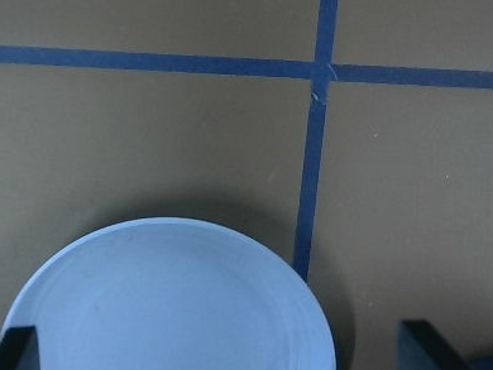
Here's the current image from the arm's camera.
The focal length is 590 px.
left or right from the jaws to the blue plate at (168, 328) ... left
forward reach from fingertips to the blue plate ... 19.4cm
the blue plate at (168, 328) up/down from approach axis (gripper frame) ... down: 9.0cm
